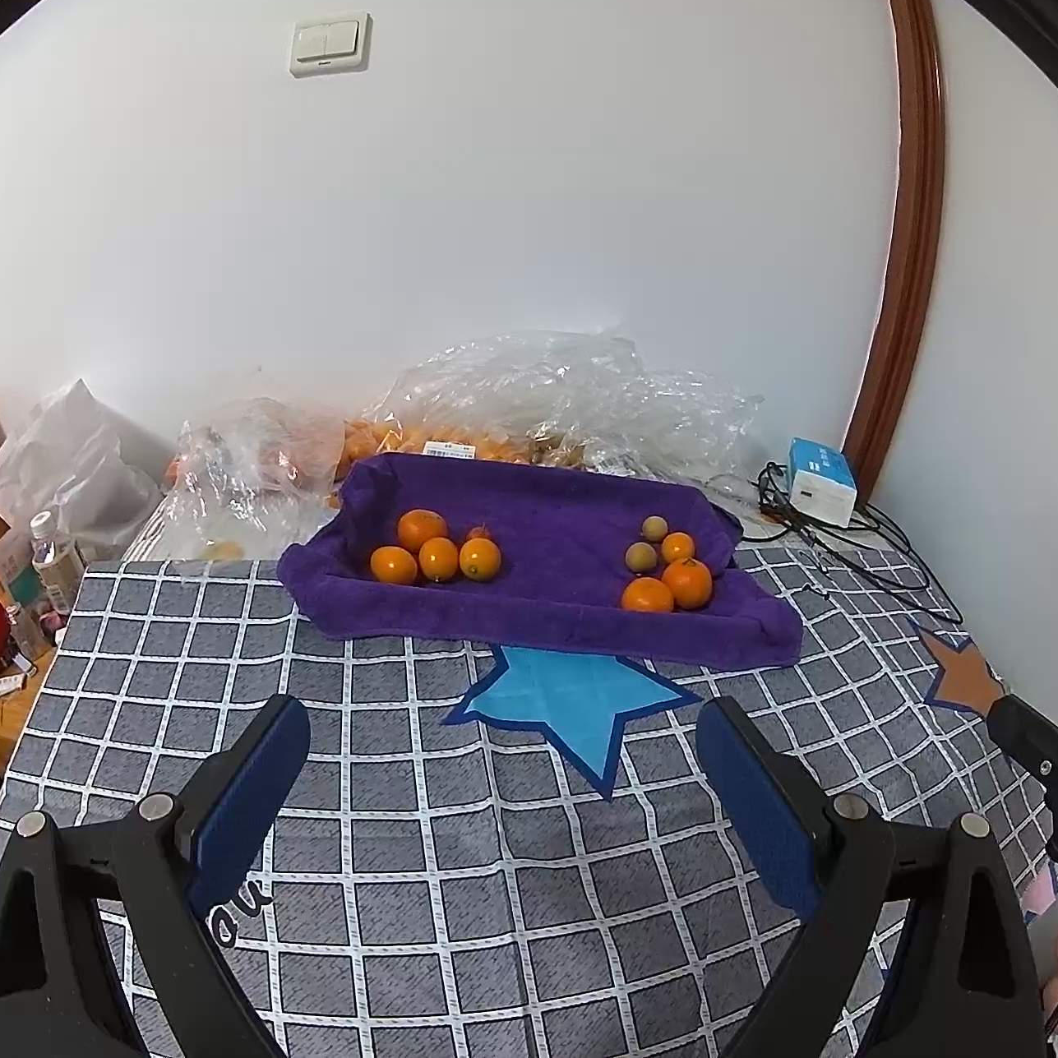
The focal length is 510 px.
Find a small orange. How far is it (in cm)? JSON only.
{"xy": [686, 577], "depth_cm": 37.5}
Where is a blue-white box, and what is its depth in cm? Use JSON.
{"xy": [824, 492], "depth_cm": 52.2}
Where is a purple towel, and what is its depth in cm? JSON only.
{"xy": [563, 529], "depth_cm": 46.2}
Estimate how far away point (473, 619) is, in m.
0.335
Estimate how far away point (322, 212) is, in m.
0.432
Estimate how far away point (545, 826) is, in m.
0.244
